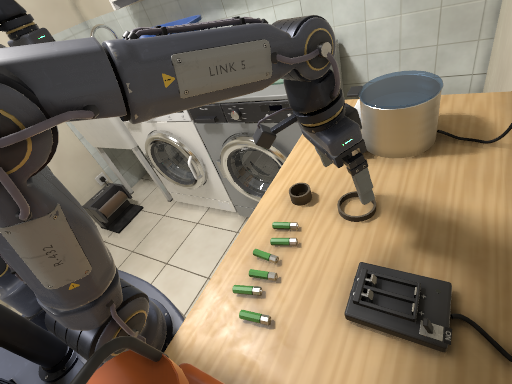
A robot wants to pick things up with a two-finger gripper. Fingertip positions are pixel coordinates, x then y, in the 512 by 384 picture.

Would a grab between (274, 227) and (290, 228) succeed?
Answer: No

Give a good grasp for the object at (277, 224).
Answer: [[283, 237], [285, 218]]

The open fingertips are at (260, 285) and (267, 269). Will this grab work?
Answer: Yes

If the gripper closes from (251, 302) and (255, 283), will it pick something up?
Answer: Yes

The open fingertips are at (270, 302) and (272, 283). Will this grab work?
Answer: No

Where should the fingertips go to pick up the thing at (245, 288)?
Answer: [[245, 301], [250, 282]]

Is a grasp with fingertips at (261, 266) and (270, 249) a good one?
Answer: Yes

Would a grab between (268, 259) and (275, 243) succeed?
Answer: No

